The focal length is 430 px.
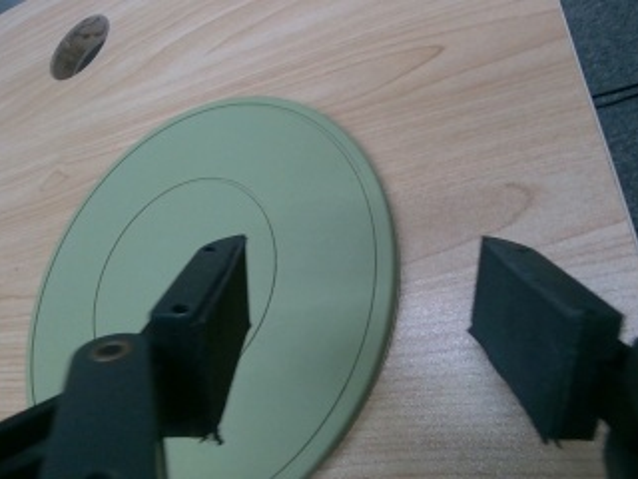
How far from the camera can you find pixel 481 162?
0.438 ft

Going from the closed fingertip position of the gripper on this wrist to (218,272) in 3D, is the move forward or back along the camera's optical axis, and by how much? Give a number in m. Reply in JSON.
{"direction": "back", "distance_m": 0.028}

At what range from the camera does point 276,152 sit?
0.162 metres

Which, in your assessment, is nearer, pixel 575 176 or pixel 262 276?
pixel 575 176

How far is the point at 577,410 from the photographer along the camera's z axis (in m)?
0.069

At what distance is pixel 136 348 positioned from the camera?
7.0 cm

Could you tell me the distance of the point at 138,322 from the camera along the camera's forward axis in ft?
0.526

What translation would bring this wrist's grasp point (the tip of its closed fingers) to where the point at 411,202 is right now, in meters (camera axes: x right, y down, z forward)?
(0.019, -0.018, 0.026)

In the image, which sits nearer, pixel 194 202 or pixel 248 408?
pixel 248 408

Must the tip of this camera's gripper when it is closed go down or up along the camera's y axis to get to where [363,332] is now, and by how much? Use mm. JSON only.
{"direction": "down", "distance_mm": 20}

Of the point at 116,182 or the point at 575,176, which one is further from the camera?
the point at 116,182

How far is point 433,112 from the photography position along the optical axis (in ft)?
0.481

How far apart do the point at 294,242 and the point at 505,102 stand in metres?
0.081

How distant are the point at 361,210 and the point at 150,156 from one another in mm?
107

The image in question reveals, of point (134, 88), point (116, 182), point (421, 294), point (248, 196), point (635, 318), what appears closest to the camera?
point (635, 318)

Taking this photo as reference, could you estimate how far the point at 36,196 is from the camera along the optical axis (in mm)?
230

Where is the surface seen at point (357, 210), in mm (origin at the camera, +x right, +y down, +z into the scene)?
(12, -9, 139)

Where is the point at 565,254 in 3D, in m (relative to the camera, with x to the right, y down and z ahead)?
(0.066, 0.004, 0.114)

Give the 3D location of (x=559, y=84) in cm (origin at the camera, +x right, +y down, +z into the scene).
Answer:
(7.4, -4.8, 13.2)

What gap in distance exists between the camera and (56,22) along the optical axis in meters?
0.296

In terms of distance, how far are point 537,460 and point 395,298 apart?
2.06 inches

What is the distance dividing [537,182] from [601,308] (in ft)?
0.224

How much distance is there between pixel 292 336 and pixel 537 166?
0.290 feet

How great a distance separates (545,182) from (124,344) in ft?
0.377

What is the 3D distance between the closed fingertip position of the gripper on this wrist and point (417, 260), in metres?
0.027

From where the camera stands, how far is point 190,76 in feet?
0.692

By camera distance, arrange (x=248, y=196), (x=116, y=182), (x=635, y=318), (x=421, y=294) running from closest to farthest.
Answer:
(x=635, y=318) → (x=421, y=294) → (x=248, y=196) → (x=116, y=182)
